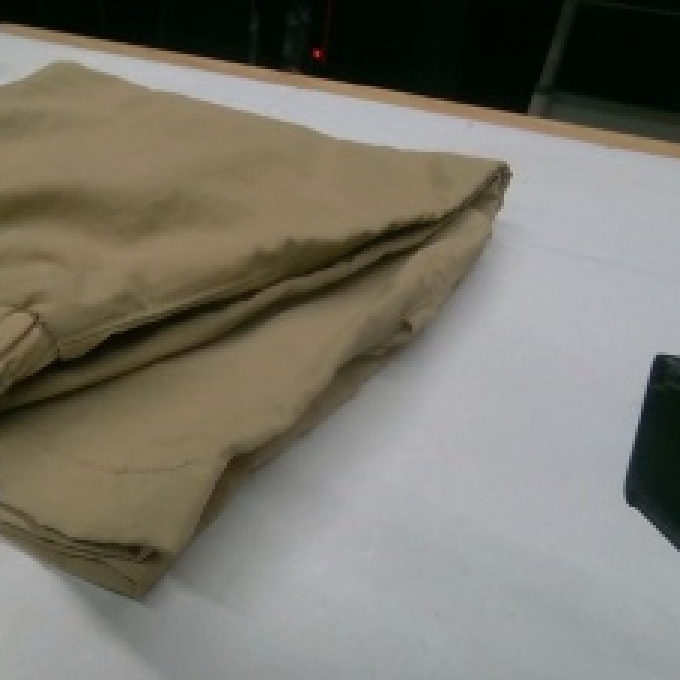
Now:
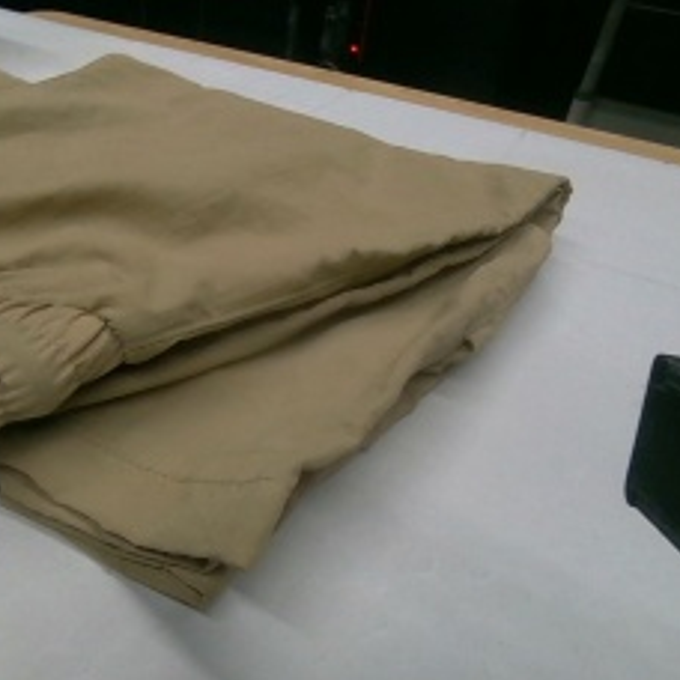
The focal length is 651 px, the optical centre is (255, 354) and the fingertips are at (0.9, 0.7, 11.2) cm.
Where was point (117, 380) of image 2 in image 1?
[55, 376]
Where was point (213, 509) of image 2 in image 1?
[144, 496]
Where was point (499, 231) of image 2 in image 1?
[439, 216]
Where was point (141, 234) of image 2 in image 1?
[85, 234]
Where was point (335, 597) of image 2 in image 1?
[274, 579]
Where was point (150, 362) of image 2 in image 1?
[87, 357]
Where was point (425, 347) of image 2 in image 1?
[359, 330]
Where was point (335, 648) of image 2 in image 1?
[273, 629]
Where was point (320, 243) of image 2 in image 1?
[261, 235]
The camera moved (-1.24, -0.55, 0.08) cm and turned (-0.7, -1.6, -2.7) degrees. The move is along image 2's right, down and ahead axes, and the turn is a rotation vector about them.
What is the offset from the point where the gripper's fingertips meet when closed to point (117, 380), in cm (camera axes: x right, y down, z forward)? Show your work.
In image 1: (55, 376)
Lens distortion: small
Corrected for the turn = (55, 376) rotated by (0.7, 1.6, 2.7) degrees = (74, 359)
Parallax in x = 74 - 117 = -43 px
Pixels from centre = 74 - 255 = -181 px
Depth = (focal length × move right - pixels from centre × move ahead) / parallax = (651 × (-1.24) - (-181) × 0.08) / (-43) = (-807.24 - (-14.48)) / (-43) = -792.76 / (-43) = 18.4 cm
Right of the camera = (x - centre x) × depth / focal length = (117 - 255) × 18.4 / 651 = -3.9 cm
Down from the camera = (y - centre y) × depth / focal length = (380 - 354) × 18.4 / 651 = 0.7 cm
Offset = (right, down, depth) - fingertips = (-3.9, 0.7, 18.4) - (0.9, 0.7, 11.2) = (-4.8, 0.0, 7.2) cm
Would closing now pinch that exact spot? no
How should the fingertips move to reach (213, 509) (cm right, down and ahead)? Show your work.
In image 1: (144, 496)
Lens distortion: small
Corrected for the turn = (144, 496) rotated by (0.7, 1.6, 2.7) degrees = (157, 482)
Parallax in x = 157 - 213 = -56 px
Pixels from centre = 157 - 255 = -98 px
Depth = (focal length × move right - pixels from centre × move ahead) / parallax = (651 × (-1.24) - (-98) × 0.08) / (-56) = (-807.24 - (-7.84)) / (-56) = -799.4 / (-56) = 14.3 cm
Right of the camera = (x - centre x) × depth / focal length = (213 - 255) × 14.3 / 651 = -0.9 cm
Down from the camera = (y - centre y) × depth / focal length = (509 - 354) × 14.3 / 651 = 3.4 cm
Offset = (right, down, depth) - fingertips = (-0.9, 3.4, 14.3) - (0.9, 0.7, 11.2) = (-1.8, 2.7, 3.1) cm
Would closing now pinch that exact spot? no
